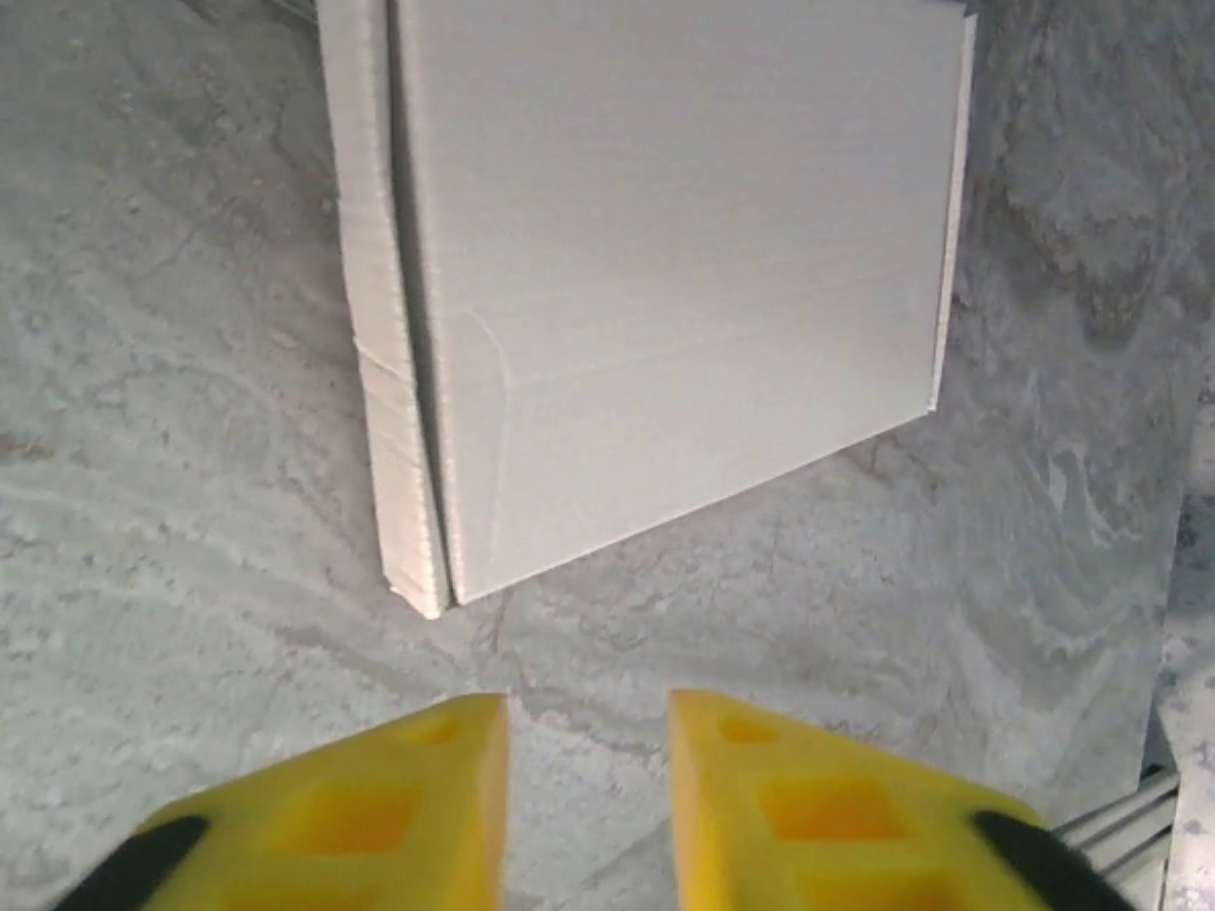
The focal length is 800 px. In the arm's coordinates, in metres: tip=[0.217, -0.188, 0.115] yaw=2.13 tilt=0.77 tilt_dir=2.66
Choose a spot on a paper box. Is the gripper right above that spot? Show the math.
Paper box: at (651, 180)
Going straight down, the gripper lands at: (277, 569)
Error right in the picture ≈ 0.070 m
Error up in the picture ≈ 0.084 m
Picture right, in the arm's axes = (cos(yaw), sin(yaw)) = (cos(2.13), sin(2.13)) = (-0.531, 0.848)
Picture up, in the arm's axes = (-sin(yaw), cos(yaw)) = (-0.848, -0.531)
Move = error right × picture right + error up × picture up = 0.070 × (-0.531, 0.848) + 0.084 × (-0.848, -0.531) = (-0.108, 0.015) m
Goal = tip + move = (0.217, -0.188) + (-0.108, 0.015) = (0.109, -0.173) m
Distance to move = √((-0.108)² + 0.015²) = 0.109 m
Lined up (within 0.02 m)? 0.109 ≥ 0.02, so no
